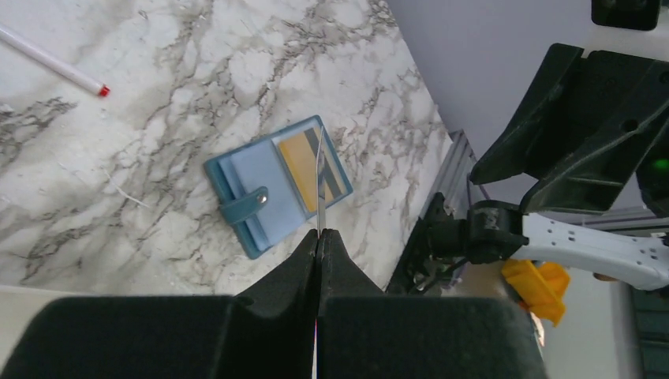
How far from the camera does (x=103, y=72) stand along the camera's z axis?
262mm

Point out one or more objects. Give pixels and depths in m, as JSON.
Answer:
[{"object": "holder", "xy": [251, 178], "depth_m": 0.329}]

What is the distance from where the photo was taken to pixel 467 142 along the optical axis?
0.787 meters

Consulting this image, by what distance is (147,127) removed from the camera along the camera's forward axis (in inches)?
11.02

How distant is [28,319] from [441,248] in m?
0.502

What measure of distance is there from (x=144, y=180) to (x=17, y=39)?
0.384 feet

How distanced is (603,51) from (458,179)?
0.502 m

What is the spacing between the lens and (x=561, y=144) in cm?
26.2

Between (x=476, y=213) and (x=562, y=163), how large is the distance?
12.33 inches

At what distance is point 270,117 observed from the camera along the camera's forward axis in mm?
379

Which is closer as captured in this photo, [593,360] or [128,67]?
[128,67]

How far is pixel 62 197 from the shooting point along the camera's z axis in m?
0.231

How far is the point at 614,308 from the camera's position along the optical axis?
2120 millimetres

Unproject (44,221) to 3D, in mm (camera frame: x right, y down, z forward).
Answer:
(-192, 18, 222)

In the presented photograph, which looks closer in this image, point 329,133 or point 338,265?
point 338,265

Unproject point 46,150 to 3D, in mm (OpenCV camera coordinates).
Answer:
(-197, -29, 229)

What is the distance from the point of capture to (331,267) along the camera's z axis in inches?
3.83

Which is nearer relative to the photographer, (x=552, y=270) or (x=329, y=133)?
(x=329, y=133)
